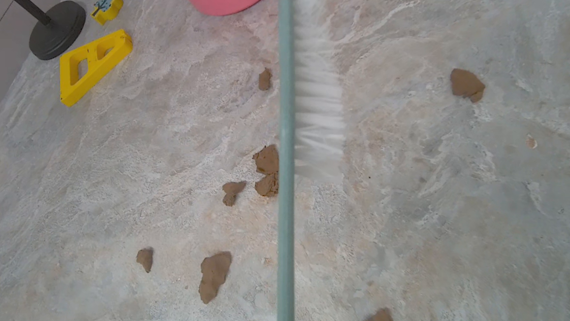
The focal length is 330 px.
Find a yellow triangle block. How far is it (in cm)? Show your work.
Position in the image: (108, 48)
Endpoints: (60, 86), (122, 29)
Size in pixels = sqrt((122 - 60)^2 + (86 - 29)^2) = 84 px
True size: about 12.9 cm
Distance = focal length * true size / size in pixels = 330 * 12.9 / 84 = 50.7 cm
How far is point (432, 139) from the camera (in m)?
0.296
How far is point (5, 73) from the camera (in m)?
0.613
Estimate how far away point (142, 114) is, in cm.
44.4
